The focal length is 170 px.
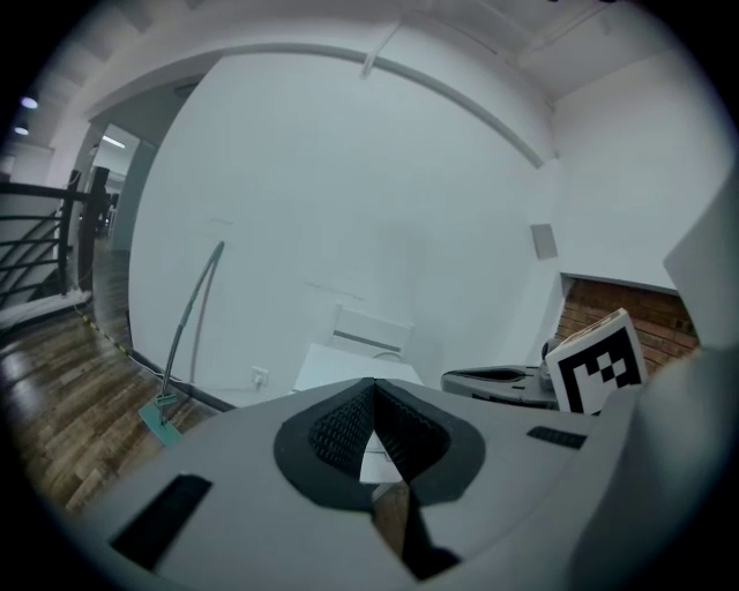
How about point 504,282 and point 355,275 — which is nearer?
point 355,275

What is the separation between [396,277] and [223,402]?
114.7cm

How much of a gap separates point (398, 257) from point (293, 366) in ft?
2.214

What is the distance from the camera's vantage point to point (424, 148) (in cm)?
64.6

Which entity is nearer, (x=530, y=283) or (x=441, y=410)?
(x=441, y=410)

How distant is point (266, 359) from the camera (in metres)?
0.701

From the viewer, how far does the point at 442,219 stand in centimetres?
71.7

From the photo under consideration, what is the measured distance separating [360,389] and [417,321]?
722 millimetres

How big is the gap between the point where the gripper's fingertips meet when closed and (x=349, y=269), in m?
0.610

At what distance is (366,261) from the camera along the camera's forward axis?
699 millimetres

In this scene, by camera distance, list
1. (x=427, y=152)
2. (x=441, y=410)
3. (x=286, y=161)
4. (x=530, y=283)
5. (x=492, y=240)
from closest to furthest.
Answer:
(x=441, y=410), (x=286, y=161), (x=427, y=152), (x=492, y=240), (x=530, y=283)

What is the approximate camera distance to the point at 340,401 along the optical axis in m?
0.077

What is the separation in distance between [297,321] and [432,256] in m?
0.646

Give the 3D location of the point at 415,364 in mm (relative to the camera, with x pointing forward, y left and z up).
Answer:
(815, -217, -353)

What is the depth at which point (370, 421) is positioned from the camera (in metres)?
0.094

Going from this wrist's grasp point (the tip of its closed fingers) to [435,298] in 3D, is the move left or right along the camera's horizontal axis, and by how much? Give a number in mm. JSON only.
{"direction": "right", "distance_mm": 289}

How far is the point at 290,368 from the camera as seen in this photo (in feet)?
2.380

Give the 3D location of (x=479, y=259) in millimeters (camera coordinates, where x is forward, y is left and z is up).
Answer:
(781, -540, 170)

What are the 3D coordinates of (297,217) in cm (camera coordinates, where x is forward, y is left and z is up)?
(62.8, 29.2, 29.9)

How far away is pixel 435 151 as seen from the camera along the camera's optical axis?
0.655 metres

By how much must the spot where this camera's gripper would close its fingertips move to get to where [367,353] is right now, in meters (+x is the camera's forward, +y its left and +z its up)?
(0.632, 0.024, -0.214)

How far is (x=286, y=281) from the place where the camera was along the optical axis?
0.664 m

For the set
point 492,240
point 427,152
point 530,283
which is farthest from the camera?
point 530,283

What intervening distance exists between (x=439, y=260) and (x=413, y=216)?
22.4 centimetres

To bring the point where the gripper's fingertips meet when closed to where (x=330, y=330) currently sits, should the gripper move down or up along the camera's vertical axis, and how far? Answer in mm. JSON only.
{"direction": "down", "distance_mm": 107}

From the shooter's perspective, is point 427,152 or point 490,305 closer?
point 427,152

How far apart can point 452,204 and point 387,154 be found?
0.366 metres
